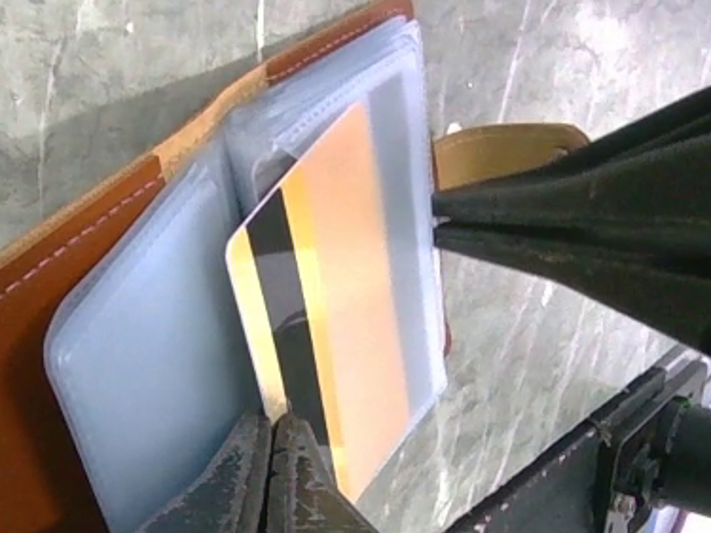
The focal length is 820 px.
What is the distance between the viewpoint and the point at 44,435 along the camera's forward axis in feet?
0.352

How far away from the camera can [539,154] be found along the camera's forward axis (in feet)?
0.711

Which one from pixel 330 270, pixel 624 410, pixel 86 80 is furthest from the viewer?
pixel 624 410

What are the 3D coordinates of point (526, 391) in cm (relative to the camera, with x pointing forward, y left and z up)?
(32.1, -6.6, -4.9)

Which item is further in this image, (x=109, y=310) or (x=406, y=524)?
(x=406, y=524)

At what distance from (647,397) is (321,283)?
37.9cm

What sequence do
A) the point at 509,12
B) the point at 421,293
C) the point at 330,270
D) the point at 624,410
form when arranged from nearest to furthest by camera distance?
the point at 330,270
the point at 421,293
the point at 509,12
the point at 624,410

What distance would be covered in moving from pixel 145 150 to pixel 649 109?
0.999 ft

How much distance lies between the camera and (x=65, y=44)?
5.06 inches

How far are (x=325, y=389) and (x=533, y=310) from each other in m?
0.171

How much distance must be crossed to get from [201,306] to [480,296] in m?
0.159

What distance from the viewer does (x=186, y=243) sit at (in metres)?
0.122

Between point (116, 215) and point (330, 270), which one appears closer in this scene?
point (116, 215)

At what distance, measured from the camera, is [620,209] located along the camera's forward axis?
16.3 cm

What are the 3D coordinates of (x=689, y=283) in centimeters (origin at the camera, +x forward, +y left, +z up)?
(15.7, -6.2, -0.4)

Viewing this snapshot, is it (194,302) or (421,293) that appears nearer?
(194,302)

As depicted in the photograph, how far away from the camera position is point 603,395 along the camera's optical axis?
413 mm

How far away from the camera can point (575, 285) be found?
0.586ft

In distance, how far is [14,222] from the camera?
12.5 cm

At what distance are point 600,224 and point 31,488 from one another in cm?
11.9

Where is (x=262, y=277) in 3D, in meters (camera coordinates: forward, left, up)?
(0.135, 0.015, -0.002)

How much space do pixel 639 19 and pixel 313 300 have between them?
10.50 inches

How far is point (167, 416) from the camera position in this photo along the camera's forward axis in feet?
0.392
